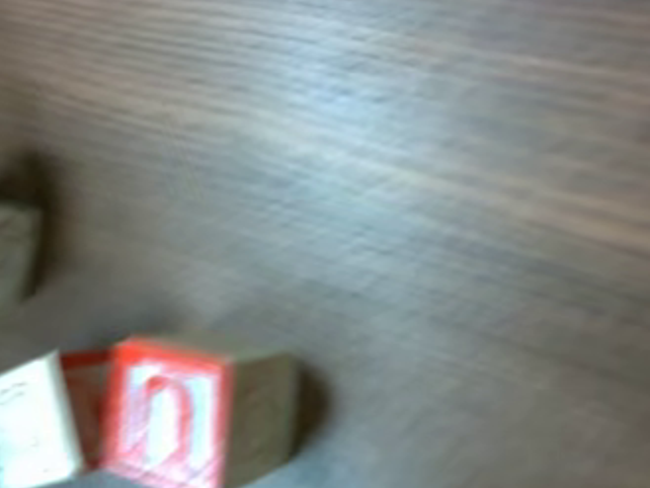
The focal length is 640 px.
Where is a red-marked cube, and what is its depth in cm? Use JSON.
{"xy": [202, 390], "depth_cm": 13.0}
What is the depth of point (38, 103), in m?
0.196
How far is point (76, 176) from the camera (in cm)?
18.9
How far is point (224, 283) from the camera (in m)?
0.164
